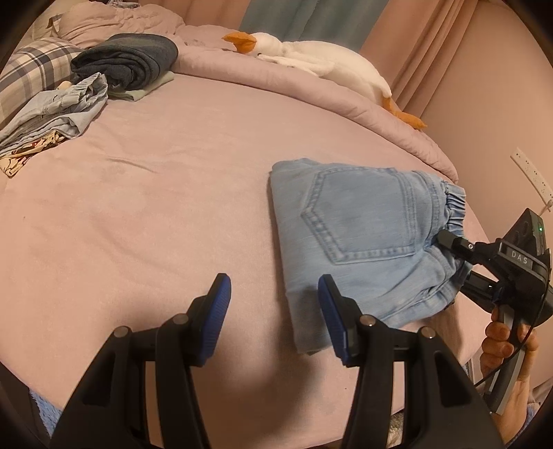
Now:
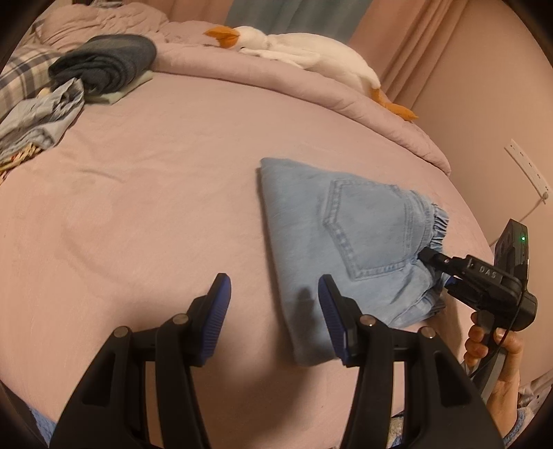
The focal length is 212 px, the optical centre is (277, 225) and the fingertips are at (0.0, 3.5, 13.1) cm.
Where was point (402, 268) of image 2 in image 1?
[409, 253]
